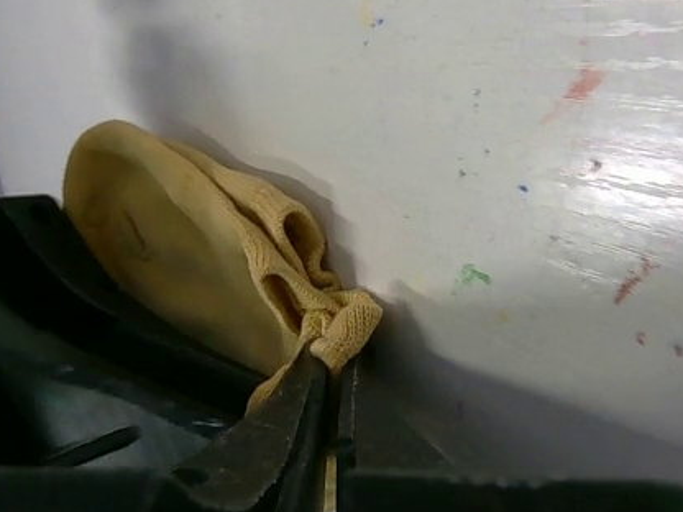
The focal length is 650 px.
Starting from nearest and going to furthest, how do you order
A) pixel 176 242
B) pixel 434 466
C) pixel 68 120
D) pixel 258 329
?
pixel 434 466 < pixel 258 329 < pixel 176 242 < pixel 68 120

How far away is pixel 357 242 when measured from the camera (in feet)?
0.462

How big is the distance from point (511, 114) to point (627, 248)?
2.6cm

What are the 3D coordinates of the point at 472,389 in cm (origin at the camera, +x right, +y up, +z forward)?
(2.5, -2.6, 12.1)

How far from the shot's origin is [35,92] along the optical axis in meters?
0.374

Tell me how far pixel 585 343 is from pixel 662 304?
0.015 m

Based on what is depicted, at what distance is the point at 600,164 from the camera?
8.6cm

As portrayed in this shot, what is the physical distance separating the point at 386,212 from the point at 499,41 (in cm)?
4.3

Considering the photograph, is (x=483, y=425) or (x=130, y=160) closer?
(x=483, y=425)

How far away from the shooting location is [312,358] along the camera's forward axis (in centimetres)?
13.1

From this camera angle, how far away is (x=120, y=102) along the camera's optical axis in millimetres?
249

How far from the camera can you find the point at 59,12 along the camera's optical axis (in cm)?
28.3

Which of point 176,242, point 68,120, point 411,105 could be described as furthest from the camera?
point 68,120

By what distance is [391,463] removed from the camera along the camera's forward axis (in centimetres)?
8.0

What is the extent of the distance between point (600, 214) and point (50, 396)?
12.1 centimetres

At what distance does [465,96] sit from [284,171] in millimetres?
65

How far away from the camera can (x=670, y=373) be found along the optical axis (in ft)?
0.280

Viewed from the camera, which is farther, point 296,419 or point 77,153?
point 77,153

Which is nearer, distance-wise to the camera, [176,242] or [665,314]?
[665,314]

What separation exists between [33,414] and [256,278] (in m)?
0.060

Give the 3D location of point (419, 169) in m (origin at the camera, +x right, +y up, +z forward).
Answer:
(0.014, 0.016, 0.117)

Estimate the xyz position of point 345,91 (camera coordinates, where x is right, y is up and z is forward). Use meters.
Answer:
(0.001, 0.033, 0.129)

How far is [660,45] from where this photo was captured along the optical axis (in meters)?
0.076
